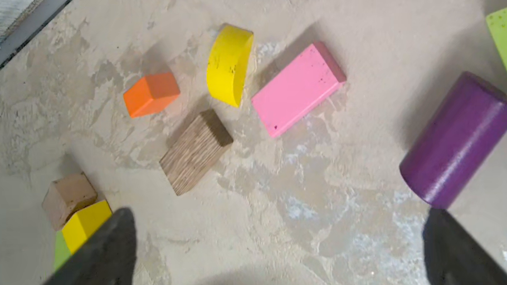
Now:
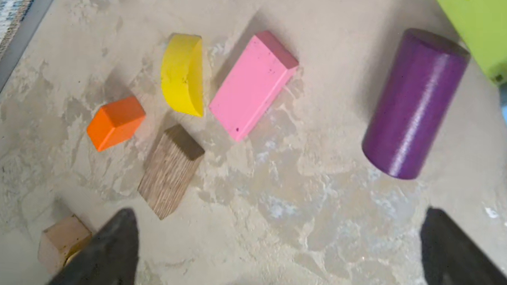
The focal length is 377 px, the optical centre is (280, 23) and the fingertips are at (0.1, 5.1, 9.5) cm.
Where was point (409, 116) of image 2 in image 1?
[455, 151]
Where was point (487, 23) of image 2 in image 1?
out of view
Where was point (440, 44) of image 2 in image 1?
[496, 92]
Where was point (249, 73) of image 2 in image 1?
[299, 78]
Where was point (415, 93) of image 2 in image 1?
[465, 131]
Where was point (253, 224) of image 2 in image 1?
[267, 218]
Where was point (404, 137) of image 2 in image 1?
[447, 168]
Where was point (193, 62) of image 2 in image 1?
[243, 55]
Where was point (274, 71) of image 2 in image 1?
[325, 81]
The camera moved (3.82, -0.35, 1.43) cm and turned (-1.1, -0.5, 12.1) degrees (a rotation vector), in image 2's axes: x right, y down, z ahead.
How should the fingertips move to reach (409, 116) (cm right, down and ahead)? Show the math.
In image 1: (455, 151)
Lens distortion: small
With the camera's turn undone = (455, 151) rotated by (1.1, 0.5, -12.1) degrees = (480, 104)
Disparity in x = 480 - 409 = 71 px
Pixels from centre = 480 - 280 = 200 px
Depth = (focal length * move right - pixels from centre * move ahead) / disparity = (377 * 3.82 - 200 * 1.43) / 71 = (1440.14 - 286) / 71 = 1154.14 / 71 = 16.3 cm
Right of the camera ~ 5.6 cm
Down from the camera ~ 3.7 cm
From the fingertips = (right, down, depth) - fingertips = (5.6, 3.7, 16.3) - (0.1, 5.1, 9.5) = (5.5, -1.4, 6.8) cm
Would closing now pinch that exact spot? no
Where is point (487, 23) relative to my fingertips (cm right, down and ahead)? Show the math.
In image 1: out of view, so can't triangulate
Depth by eye ~ 15.9 cm
Right of the camera = (x - centre x) * depth / focal length = (487 - 280) * 15.9 / 377 = 8.7 cm
Down from the camera = (y - centre y) * depth / focal length = (23 - 23) * 15.9 / 377 = 0.0 cm
From the fingertips = (right, down, depth) - fingertips = (8.7, 0.0, 15.9) - (0.1, 5.1, 9.5) = (8.6, -5.1, 6.4) cm
Would closing now pinch that exact spot? no
